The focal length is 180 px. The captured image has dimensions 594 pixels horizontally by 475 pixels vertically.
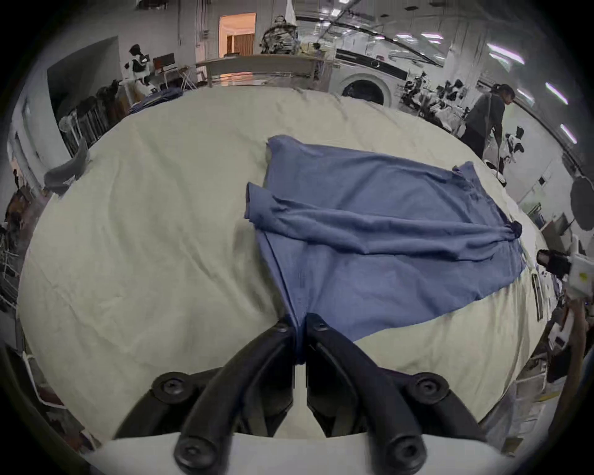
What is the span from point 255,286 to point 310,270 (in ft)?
0.17

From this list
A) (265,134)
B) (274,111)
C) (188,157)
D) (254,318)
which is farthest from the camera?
(274,111)

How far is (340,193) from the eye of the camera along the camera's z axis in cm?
21.7

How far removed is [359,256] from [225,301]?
140 mm

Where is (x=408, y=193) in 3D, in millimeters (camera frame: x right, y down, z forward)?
(184, -74, 249)

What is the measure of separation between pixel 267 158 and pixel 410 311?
0.904 feet

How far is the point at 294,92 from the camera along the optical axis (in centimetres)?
54.1

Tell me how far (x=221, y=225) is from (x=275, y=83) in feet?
4.57

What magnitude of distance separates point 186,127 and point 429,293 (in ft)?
1.73

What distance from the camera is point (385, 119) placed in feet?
1.55

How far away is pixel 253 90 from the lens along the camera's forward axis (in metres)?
0.53

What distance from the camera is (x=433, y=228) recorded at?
201 millimetres

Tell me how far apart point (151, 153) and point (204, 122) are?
0.462ft

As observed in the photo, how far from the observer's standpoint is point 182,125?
11.87 inches

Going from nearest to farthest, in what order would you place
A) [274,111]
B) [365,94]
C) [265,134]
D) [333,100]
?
1. [265,134]
2. [274,111]
3. [333,100]
4. [365,94]

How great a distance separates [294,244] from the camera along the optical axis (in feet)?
0.55

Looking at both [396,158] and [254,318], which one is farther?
[396,158]

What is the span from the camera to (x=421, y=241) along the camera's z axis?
0.619 feet

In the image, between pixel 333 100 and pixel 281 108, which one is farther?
pixel 333 100

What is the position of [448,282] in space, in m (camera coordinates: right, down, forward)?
(0.195, 0.058, 0.168)

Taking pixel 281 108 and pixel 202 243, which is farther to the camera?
pixel 281 108

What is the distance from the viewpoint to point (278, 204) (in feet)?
0.61

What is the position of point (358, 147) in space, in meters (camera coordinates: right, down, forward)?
(0.121, -0.178, 0.306)
